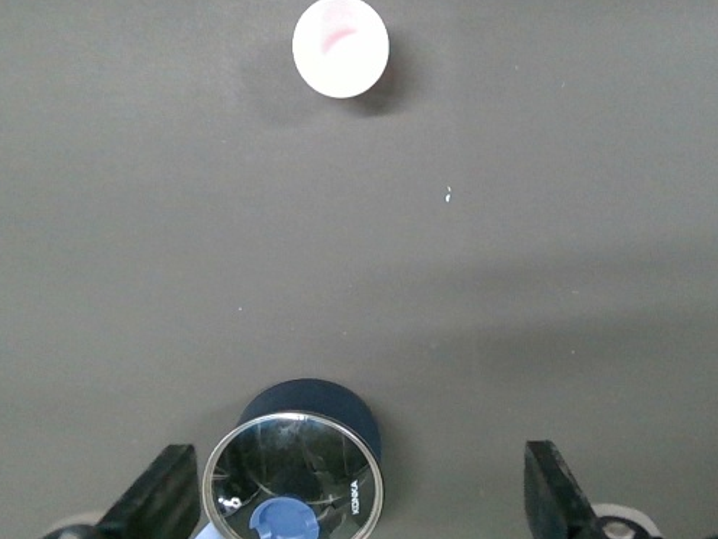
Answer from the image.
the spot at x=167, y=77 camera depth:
53.3 cm.
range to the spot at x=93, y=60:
53.4 cm.
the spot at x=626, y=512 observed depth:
61.1 cm.
